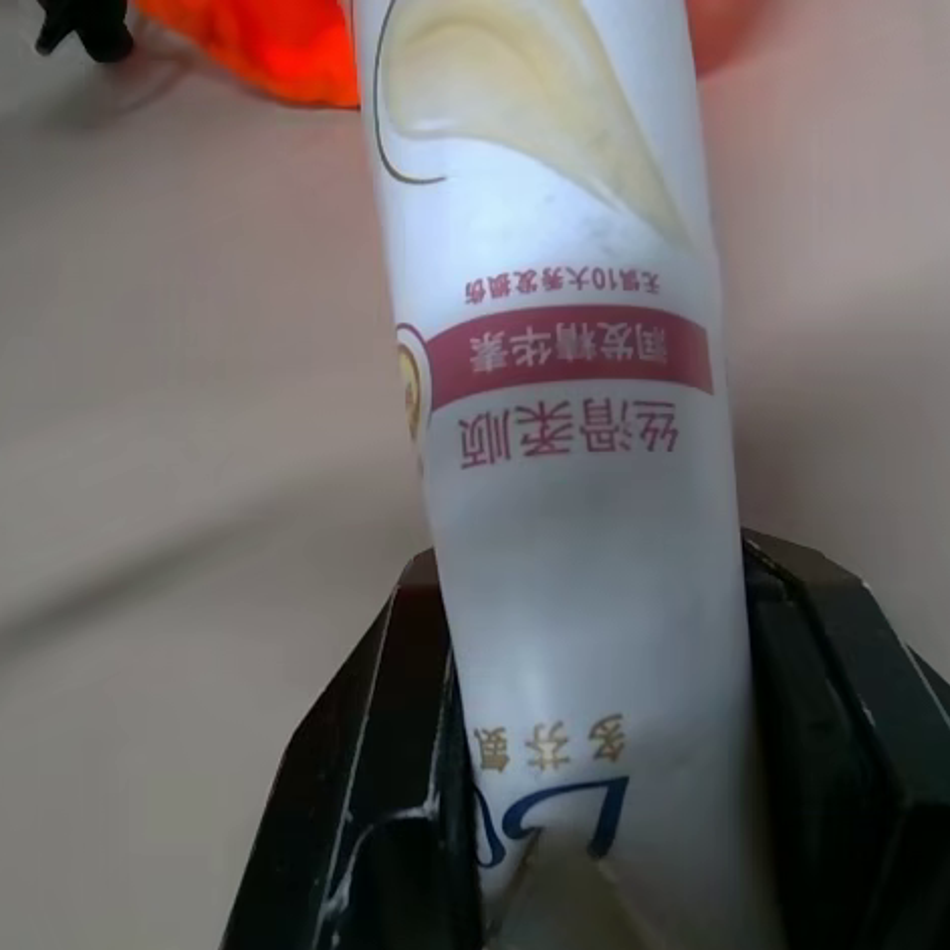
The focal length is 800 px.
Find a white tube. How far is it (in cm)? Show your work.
Pixel: (537, 122)
Opposite edges: (429, 499), (731, 462)
Size in the image = sqrt((731 - 429)^2 + (499 - 462)^2) = 304 px
Real size ≈ 2.6 cm
Depth = focal length * real size / size in the image = 800 * 2.6 / 304 = 6.8 cm
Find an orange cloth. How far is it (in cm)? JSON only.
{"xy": [273, 49], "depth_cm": 15.4}
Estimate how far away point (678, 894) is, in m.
0.061
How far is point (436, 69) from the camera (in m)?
0.066
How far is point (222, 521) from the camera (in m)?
0.112
